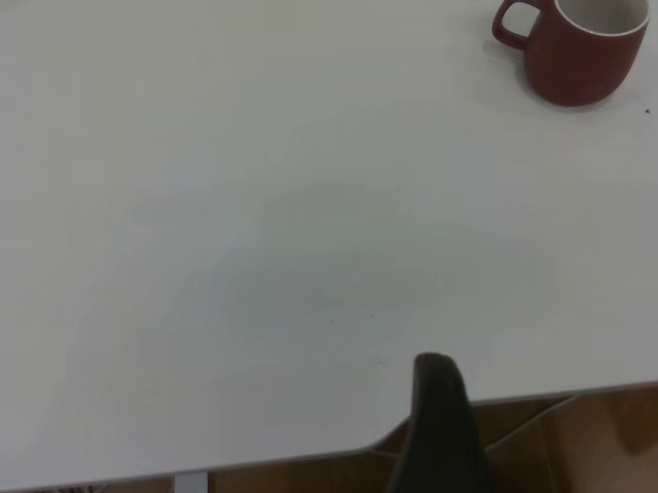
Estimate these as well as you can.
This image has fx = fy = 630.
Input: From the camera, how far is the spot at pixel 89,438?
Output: 452 millimetres.
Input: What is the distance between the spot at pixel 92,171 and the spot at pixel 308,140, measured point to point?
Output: 190 millimetres.
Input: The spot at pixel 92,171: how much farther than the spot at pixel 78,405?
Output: 88 millimetres.
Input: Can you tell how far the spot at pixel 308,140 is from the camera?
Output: 567 millimetres.
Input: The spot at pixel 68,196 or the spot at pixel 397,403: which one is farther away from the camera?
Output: The spot at pixel 68,196.
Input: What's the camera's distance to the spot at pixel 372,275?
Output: 509 millimetres.
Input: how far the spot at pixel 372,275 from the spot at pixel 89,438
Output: 241 millimetres.
